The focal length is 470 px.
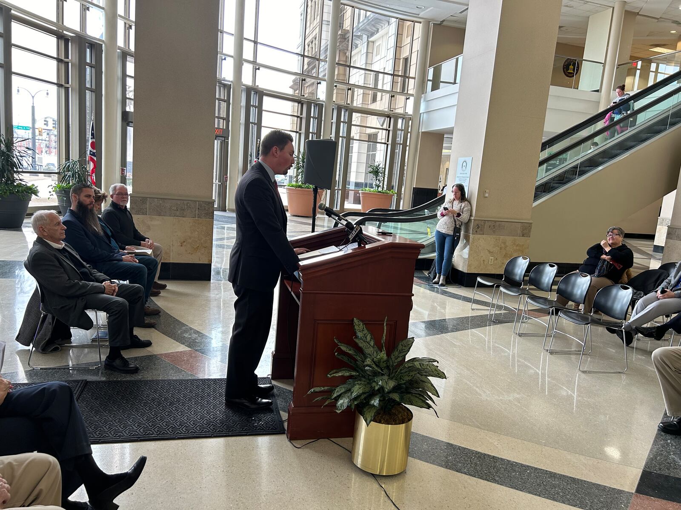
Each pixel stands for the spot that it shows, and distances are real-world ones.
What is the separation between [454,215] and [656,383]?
3847 millimetres

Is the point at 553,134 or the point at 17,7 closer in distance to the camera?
the point at 17,7

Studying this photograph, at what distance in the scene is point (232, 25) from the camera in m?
14.2

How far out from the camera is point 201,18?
19.0 feet

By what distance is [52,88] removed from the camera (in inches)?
429

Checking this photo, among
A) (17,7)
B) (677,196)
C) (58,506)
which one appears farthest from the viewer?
(17,7)

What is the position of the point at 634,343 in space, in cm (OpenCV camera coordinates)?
(338, 102, 543)

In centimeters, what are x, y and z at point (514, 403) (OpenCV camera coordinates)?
(131, 112, 354)

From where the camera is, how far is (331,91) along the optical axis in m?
15.2

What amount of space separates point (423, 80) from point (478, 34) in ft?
30.5

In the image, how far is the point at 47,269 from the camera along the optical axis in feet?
10.4

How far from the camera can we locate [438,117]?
51.0ft

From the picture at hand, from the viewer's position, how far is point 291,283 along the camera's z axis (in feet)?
9.75

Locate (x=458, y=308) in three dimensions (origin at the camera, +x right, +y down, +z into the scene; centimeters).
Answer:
(156, 71, 625)

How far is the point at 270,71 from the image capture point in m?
15.2

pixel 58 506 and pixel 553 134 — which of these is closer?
pixel 58 506

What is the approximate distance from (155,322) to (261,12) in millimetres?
13292

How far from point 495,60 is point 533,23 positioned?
857 millimetres

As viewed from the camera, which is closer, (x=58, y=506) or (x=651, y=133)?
(x=58, y=506)

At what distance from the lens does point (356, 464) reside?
2.51 meters

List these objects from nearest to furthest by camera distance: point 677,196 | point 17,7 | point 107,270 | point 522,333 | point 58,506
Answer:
point 58,506 → point 107,270 → point 522,333 → point 677,196 → point 17,7

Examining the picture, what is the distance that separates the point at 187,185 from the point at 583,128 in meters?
7.49

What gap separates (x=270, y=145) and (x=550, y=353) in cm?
361
